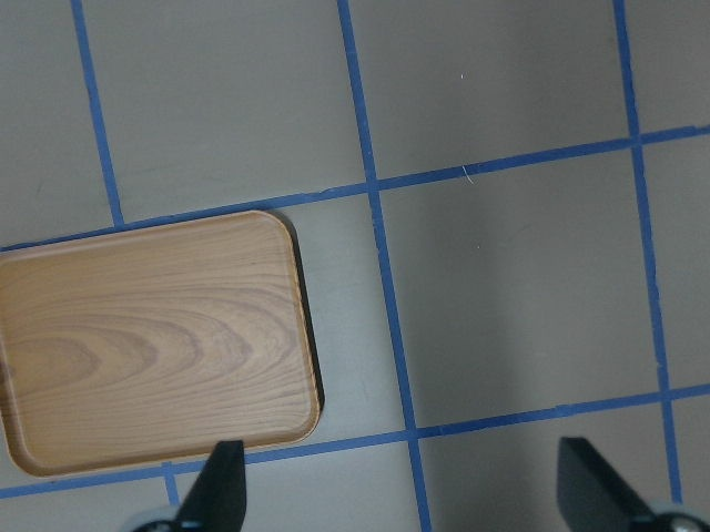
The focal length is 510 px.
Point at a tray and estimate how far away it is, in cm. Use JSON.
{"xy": [153, 344], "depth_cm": 49.6}
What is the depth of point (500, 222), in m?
0.48
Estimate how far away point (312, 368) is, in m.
0.48
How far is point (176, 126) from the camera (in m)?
0.48
